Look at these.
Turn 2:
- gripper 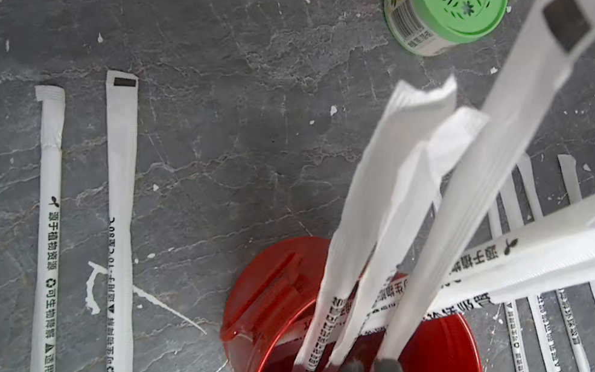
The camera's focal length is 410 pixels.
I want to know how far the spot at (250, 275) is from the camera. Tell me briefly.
Roughly 0.232 metres.
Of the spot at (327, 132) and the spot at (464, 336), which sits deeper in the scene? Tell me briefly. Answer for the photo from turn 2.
The spot at (327, 132) is farther.
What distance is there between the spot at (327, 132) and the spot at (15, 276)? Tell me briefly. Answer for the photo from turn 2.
0.173 metres or so.
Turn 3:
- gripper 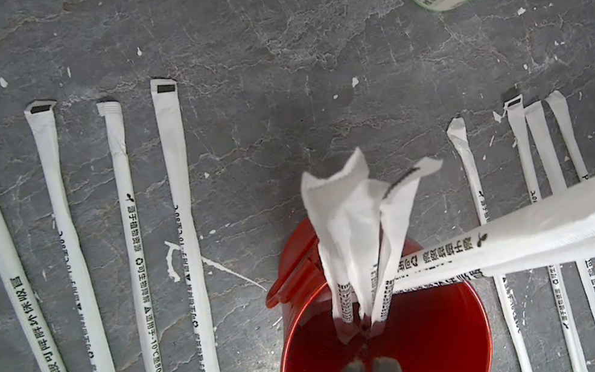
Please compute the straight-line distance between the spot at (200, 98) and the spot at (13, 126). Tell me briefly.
My estimate is 0.102 metres.
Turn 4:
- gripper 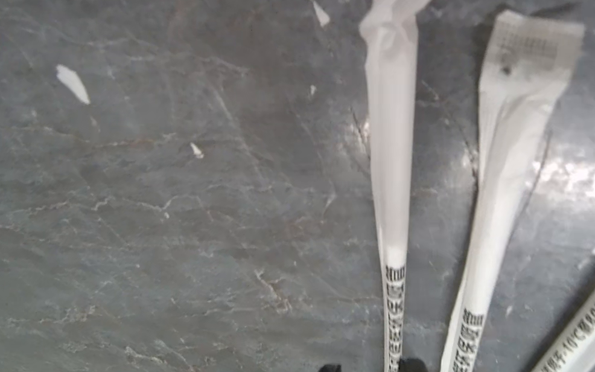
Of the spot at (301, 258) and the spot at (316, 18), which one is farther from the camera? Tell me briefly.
The spot at (301, 258) is further away.
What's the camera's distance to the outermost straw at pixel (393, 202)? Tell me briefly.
About 0.099 metres.
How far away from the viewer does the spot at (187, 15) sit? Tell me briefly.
Roughly 0.090 metres from the viewpoint.
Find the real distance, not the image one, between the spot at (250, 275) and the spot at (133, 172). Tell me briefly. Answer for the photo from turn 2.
That's roughly 0.080 metres.
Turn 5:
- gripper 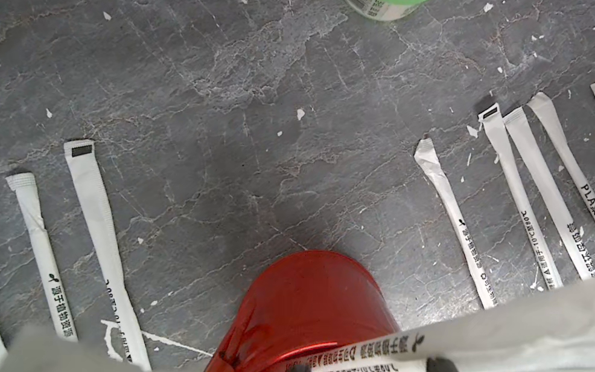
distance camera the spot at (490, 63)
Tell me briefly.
Approximately 0.241 metres.
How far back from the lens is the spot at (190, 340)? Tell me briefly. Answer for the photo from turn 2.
I'd estimate 0.244 metres.
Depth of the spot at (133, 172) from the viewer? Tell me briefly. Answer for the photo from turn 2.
It's about 0.235 metres away.
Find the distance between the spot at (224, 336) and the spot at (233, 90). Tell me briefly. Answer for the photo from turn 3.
Around 0.150 metres, point to point.
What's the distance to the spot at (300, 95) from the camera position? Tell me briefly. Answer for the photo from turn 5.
Around 0.243 metres.
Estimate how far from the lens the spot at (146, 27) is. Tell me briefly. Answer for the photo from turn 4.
Looks like 0.096 metres.
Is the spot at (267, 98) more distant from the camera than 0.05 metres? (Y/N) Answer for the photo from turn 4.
Y
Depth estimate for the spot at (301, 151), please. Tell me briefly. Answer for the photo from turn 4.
Estimated at 0.104 metres.
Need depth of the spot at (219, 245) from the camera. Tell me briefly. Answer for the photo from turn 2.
Its depth is about 0.248 metres.
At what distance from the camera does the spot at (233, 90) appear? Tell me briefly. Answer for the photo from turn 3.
Depth: 0.267 metres.
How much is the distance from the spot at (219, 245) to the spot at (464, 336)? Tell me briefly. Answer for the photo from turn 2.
The distance is about 0.144 metres.
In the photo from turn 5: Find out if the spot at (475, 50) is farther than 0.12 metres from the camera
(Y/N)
Y
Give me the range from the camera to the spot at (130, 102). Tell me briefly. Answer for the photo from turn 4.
0.112 metres or so.
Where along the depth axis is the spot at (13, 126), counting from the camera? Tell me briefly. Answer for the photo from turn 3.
Roughly 0.263 metres.
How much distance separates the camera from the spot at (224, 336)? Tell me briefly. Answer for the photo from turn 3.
0.286 metres from the camera.
